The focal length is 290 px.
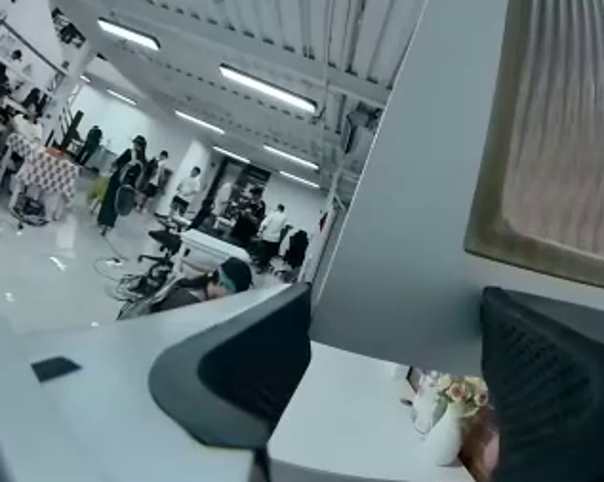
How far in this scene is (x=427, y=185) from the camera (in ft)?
0.30

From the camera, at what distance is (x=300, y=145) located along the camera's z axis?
439.0 centimetres

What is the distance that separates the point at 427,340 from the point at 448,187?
0.181ft

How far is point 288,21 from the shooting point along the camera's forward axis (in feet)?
6.95

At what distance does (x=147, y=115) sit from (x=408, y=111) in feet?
19.89

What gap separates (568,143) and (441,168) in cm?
7.0

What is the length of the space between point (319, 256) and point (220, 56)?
2.54m

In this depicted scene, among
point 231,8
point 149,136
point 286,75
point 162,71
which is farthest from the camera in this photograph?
point 149,136

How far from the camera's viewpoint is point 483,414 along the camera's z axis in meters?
0.71

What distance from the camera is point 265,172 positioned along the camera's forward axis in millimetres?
4851

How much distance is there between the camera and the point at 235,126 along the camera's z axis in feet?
14.95

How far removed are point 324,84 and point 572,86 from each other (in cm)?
289.4

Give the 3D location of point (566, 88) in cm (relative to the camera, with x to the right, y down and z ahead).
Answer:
(12.2, -6.6, 8.3)

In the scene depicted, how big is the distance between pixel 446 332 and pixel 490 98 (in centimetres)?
9.3

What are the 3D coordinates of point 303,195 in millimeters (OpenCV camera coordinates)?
(17, -739, 4822)

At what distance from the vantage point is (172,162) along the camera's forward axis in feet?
16.34

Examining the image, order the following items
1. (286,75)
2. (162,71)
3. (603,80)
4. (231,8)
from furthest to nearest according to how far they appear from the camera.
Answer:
(162,71)
(286,75)
(231,8)
(603,80)

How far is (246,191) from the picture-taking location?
192.69 inches

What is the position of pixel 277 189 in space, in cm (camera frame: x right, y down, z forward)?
(-42.2, -82.7, 485.4)

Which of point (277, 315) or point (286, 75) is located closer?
point (277, 315)

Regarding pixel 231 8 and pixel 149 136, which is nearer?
pixel 231 8

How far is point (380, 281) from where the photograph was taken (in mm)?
99

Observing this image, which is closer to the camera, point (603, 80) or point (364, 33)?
point (603, 80)
